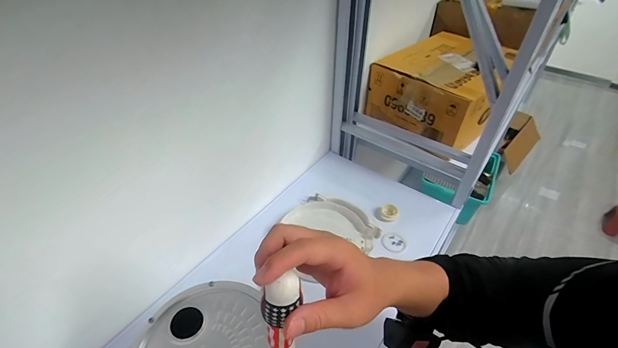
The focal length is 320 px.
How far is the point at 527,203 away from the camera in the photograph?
2.38m

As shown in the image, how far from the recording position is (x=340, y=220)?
2.579 feet

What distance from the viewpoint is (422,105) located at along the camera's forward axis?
965 millimetres

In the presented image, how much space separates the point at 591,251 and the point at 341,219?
2.15 metres

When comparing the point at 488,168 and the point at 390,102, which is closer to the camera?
the point at 390,102

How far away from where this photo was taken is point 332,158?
1.01 m

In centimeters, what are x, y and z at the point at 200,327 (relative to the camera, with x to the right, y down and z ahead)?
(-14.4, 20.4, 42.4)

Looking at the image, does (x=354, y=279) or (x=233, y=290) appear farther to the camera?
(x=233, y=290)

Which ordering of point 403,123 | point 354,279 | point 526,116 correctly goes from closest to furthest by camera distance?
point 354,279, point 403,123, point 526,116

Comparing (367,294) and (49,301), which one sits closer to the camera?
(367,294)

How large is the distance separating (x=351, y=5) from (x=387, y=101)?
1.216 ft

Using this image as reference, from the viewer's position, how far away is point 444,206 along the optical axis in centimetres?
89.7

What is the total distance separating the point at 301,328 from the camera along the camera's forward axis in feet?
0.82

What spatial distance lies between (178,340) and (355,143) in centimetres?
82.8

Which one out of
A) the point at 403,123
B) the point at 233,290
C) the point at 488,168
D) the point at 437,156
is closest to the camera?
the point at 233,290

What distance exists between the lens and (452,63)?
41.19 inches

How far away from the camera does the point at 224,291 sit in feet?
1.48

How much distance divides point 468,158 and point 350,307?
71.1 centimetres

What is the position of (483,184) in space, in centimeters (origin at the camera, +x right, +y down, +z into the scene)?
(96.1, 5.9, 175.4)

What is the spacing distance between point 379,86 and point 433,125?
22.2cm

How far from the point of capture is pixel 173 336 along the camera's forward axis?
1.350ft

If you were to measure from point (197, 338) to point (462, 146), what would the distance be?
988 millimetres

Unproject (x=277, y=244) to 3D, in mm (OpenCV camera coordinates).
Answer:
(-28, 62, 279)
